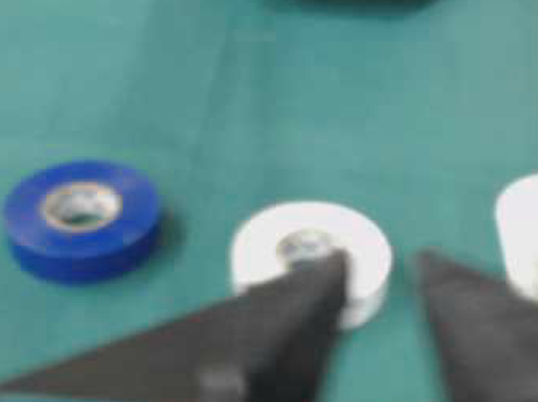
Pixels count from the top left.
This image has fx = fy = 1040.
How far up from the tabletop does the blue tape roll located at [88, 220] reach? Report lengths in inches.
0.8
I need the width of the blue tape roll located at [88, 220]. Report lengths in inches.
2.8
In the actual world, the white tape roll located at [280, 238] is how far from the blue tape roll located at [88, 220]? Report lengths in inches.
4.0
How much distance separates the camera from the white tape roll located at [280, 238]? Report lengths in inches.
19.6
